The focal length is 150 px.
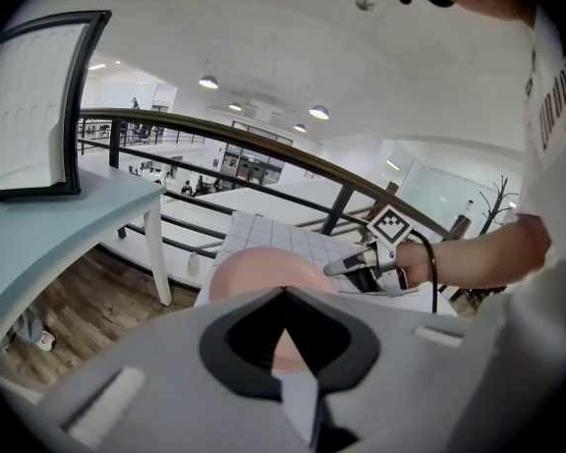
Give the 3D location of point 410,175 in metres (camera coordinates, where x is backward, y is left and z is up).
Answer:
(-3.153, -3.465, 1.330)

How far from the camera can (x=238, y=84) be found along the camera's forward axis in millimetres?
3744

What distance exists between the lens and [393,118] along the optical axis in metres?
2.027

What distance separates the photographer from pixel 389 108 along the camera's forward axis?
208.5 cm

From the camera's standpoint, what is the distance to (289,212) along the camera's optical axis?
7.804 ft

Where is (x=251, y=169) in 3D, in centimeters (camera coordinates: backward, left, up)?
(-691.3, 158.7, 283.0)

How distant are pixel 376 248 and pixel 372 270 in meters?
0.054

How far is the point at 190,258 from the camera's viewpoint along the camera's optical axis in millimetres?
909

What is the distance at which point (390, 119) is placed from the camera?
210.4 centimetres

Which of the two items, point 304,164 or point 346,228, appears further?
point 346,228

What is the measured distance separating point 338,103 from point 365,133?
5.048 ft

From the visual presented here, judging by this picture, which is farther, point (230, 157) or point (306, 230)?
point (230, 157)

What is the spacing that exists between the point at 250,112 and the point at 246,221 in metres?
6.368

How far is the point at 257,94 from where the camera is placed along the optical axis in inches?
161.01

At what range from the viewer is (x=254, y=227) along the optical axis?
47.4 cm

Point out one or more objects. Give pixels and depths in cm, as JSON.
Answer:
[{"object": "plate", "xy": [257, 269], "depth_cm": 30.4}]

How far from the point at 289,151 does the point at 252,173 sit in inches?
274.48

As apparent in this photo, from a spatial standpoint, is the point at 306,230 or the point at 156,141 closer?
the point at 306,230
